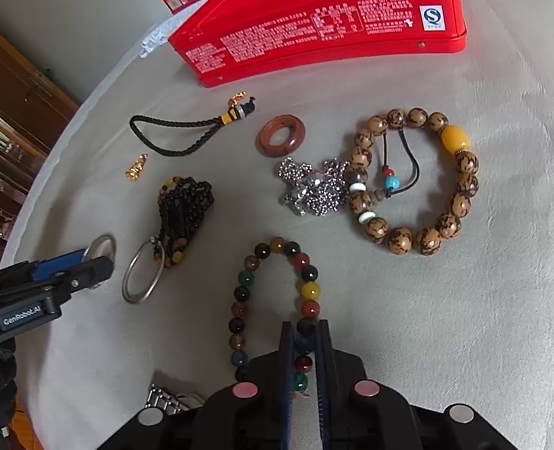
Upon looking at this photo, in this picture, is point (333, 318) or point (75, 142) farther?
point (75, 142)

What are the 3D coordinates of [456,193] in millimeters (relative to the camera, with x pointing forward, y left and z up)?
(114, -75, 15)

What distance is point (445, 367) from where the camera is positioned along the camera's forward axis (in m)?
0.092

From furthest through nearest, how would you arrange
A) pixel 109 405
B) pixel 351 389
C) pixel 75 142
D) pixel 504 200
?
pixel 75 142 → pixel 109 405 → pixel 504 200 → pixel 351 389

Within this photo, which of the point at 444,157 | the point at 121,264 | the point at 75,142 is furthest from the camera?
the point at 75,142

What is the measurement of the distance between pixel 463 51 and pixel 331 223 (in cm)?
16.0

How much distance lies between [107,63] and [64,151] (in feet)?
2.645

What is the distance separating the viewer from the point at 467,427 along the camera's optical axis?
51 mm

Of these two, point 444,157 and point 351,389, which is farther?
point 444,157

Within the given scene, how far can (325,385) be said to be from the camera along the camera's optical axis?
3.09 inches

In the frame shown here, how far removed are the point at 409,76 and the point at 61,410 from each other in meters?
0.378

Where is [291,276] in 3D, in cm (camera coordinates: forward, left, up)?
(14.2, -0.7, -2.4)

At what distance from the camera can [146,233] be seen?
8.39 inches

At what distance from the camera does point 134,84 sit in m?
0.447

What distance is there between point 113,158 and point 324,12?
0.901 feet

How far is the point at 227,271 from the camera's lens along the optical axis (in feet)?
0.527

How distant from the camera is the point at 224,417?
62 millimetres

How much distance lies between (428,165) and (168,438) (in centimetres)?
15.1

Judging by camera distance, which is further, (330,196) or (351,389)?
(330,196)

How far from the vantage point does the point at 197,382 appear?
0.451 feet

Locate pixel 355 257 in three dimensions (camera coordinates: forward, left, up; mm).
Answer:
(131, -34, -14)

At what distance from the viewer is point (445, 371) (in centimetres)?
9.2

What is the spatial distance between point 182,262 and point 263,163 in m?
0.078
